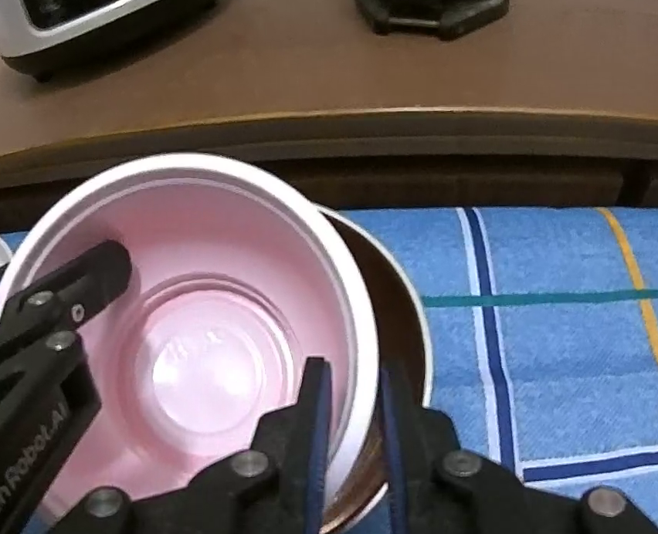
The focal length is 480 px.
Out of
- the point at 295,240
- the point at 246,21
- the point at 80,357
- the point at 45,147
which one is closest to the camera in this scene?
the point at 80,357

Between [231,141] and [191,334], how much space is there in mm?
112

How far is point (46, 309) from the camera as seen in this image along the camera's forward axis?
0.10 meters

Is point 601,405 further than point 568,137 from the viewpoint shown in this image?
No

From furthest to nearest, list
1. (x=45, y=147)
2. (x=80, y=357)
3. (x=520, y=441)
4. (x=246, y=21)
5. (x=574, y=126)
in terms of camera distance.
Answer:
(x=246, y=21) → (x=45, y=147) → (x=574, y=126) → (x=520, y=441) → (x=80, y=357)

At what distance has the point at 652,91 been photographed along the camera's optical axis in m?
0.21

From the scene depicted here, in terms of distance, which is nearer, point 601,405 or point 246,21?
point 601,405

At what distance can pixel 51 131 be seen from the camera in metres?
0.25

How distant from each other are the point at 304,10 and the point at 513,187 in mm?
196

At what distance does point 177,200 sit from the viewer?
5.61 inches

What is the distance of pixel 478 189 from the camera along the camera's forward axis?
0.24m

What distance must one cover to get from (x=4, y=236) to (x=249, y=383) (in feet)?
0.79

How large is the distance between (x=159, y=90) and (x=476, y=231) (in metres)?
0.20

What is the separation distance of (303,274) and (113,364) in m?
0.08

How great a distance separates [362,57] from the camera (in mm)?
250

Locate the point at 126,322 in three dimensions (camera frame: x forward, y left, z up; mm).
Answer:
(157, 72, -20)

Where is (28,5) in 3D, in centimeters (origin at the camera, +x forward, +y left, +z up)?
(23.0, 20.1, 17.0)

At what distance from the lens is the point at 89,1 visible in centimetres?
24.2

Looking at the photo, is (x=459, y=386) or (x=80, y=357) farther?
(x=459, y=386)

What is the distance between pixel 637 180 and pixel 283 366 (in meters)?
0.23

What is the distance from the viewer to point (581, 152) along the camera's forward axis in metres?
0.22

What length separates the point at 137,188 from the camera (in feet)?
0.45

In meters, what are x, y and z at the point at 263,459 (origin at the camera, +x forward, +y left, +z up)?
(0.080, 0.012, -0.035)
